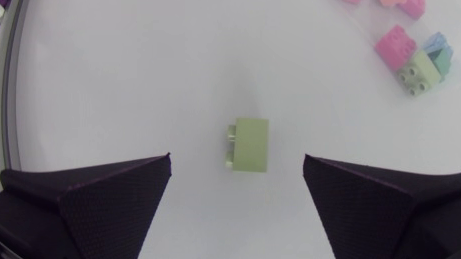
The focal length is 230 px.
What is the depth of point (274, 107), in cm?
16.6
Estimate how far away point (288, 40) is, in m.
0.185
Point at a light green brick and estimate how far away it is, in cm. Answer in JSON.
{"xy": [249, 143], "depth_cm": 12.7}
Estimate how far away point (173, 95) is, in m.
0.168
